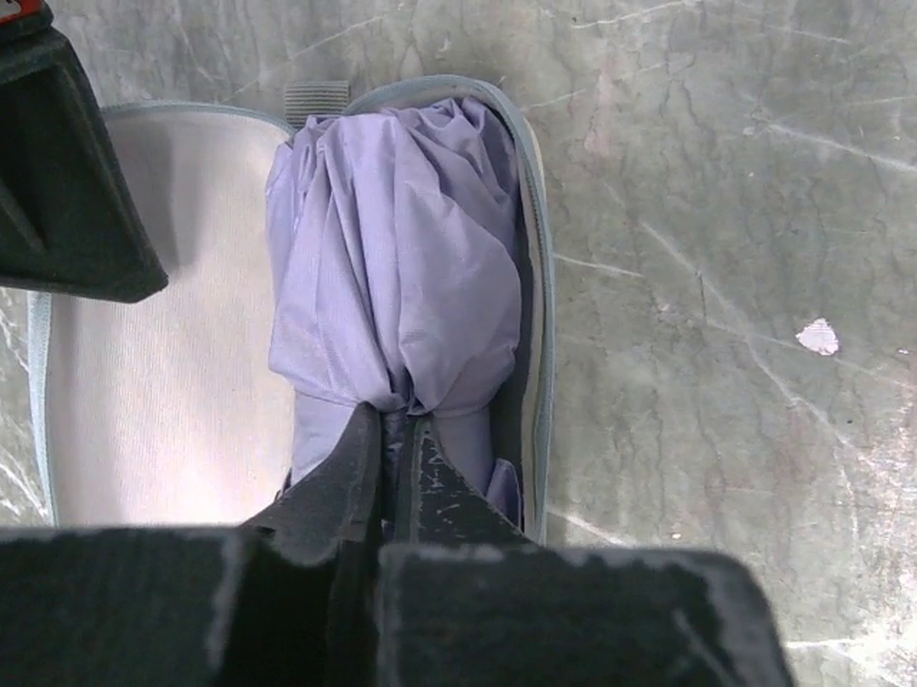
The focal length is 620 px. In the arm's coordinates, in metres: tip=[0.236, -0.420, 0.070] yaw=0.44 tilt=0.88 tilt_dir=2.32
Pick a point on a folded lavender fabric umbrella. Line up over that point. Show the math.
Folded lavender fabric umbrella: pixel (396, 244)
Going straight down, the gripper lands at: (469, 392)
Offset right in the picture ≈ 0.004 m
Offset up in the picture ≈ 0.040 m
Picture right, in the arm's axes = (cos(yaw), sin(yaw)) = (cos(0.44), sin(0.44)) = (0.905, 0.426)
Picture up, in the arm's axes = (-sin(yaw), cos(yaw)) = (-0.426, 0.905)
Move = offset right * picture right + offset up * picture up = 0.004 * (0.905, 0.426) + 0.040 * (-0.426, 0.905) = (-0.013, 0.038) m
New position = tip + move = (0.236, -0.420) + (-0.013, 0.038) = (0.223, -0.382) m
Distance to move = sqrt((-0.013)^2 + 0.038^2) = 0.040 m
Lined up before moving (within 0.02 m)? 0.040 >= 0.02, so no
